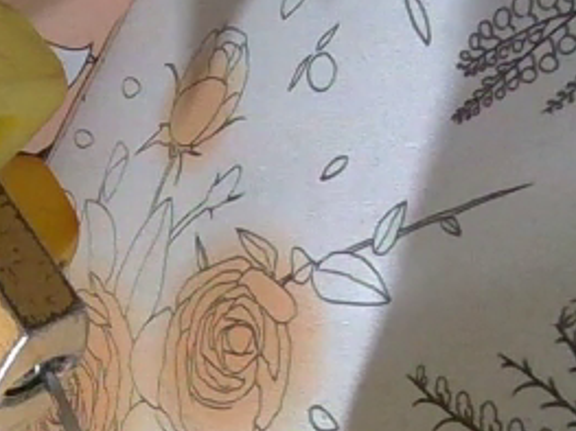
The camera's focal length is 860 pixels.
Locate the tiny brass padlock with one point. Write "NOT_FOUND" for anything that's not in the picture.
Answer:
column 3, row 296
